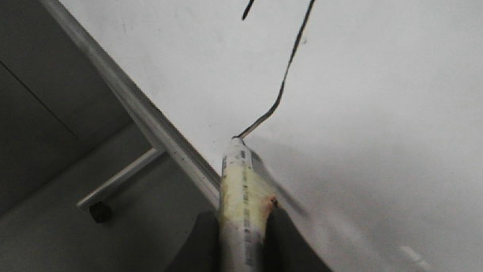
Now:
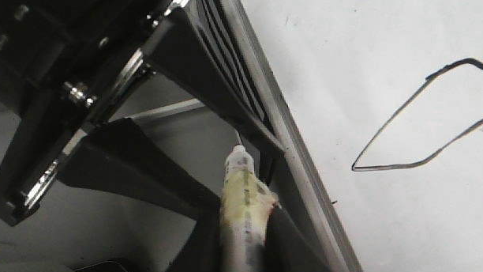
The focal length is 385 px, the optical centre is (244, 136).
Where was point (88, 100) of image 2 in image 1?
out of view
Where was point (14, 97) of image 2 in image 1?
moved
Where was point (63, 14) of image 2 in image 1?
out of view
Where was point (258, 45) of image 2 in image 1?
[115, 65]
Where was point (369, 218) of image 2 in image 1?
hidden
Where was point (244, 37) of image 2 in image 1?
[101, 63]
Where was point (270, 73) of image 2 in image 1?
[134, 86]
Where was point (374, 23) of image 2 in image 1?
out of view
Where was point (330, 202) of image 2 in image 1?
hidden
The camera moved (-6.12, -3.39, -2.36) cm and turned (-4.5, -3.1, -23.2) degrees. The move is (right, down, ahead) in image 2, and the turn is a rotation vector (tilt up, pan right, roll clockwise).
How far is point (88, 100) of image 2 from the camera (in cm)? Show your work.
Match in image 1: out of view, so can't triangulate
Estimated depth ≈ 16.0 cm
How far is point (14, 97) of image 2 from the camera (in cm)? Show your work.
Match in image 1: it moved, so can't triangulate
Estimated depth ≈ 14.6 cm
